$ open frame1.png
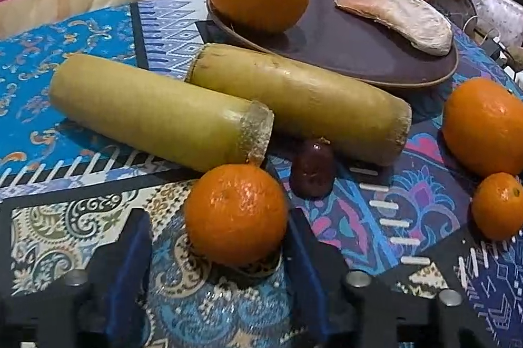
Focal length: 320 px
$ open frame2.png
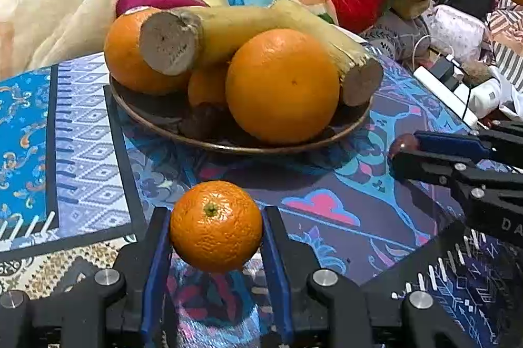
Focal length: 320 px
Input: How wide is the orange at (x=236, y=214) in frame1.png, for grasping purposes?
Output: Edge to edge, the orange at (x=236, y=214) in frame1.png spans 3.5 cm.
